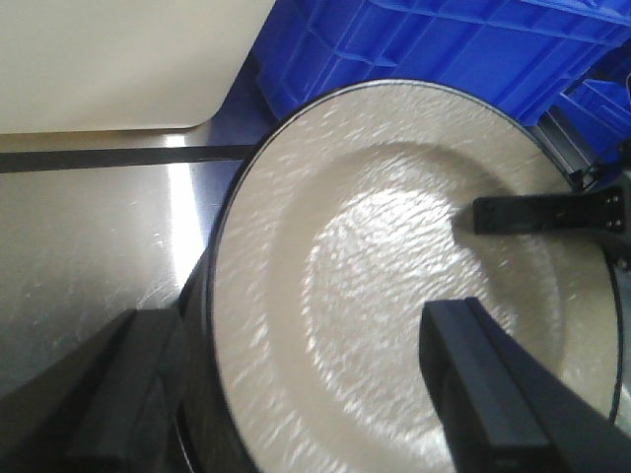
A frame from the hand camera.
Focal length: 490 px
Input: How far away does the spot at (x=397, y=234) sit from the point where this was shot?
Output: 25.6 centimetres
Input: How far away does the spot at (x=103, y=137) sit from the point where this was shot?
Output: 31.6 centimetres
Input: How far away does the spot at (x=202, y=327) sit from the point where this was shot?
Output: 17.5 centimetres
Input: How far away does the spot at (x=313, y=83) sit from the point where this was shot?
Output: 37.8 centimetres
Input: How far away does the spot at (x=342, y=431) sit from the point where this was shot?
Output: 19.9 centimetres
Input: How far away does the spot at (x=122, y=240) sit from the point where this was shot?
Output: 30.4 centimetres
